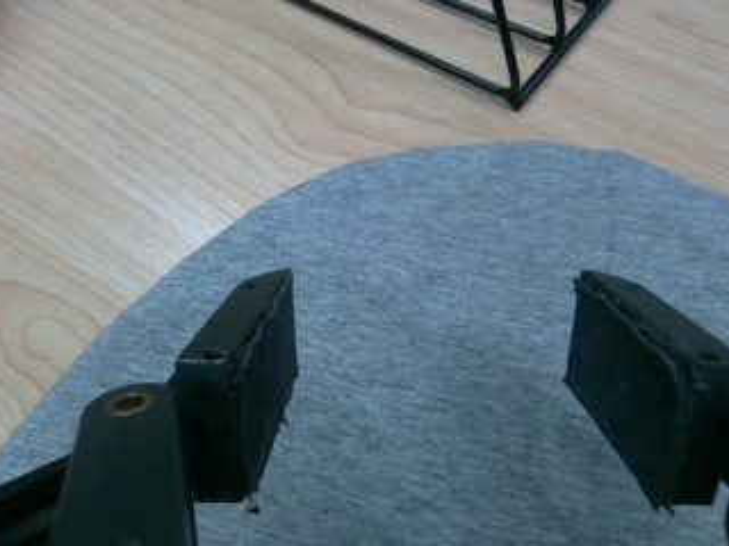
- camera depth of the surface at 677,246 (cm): 13.4
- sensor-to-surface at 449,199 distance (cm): 14.9
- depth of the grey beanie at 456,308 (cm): 13.4
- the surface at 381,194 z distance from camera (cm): 15.1
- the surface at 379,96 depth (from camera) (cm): 17.7
